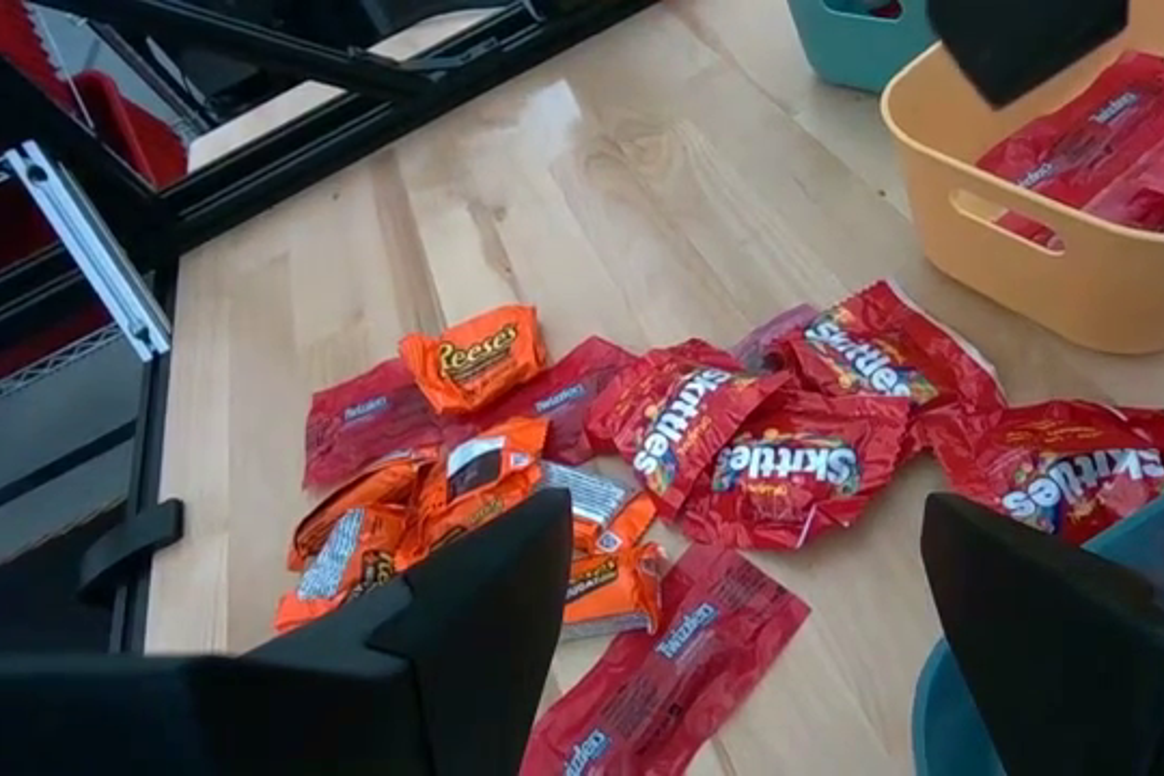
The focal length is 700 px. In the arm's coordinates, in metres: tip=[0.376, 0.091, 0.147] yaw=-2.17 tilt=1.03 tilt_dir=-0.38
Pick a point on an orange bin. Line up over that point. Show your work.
Orange bin: pixel (1070, 257)
Where the gripper would land: (880, 711)
Offset right in the picture ≈ 0.089 m
Offset up in the picture ≈ 0.126 m
Picture right, in the arm's axes = (cos(yaw), sin(yaw)) = (cos(-2.17), sin(-2.17)) = (-0.564, -0.826)
Picture up, in the arm's axes = (-sin(yaw), cos(yaw)) = (0.826, -0.564)
Move = offset right · picture right + offset up · picture up = 0.089 · (-0.564, -0.826) + 0.126 · (0.826, -0.564) = (0.054, -0.145) m
Target = tip + move = (0.376, 0.091) + (0.054, -0.145) = (0.430, -0.054) m
Length of the move = √(0.054² + (-0.145)²) = 0.155 m
Already lined up (within 0.02 m)? 0.155 ≥ 0.02, so no
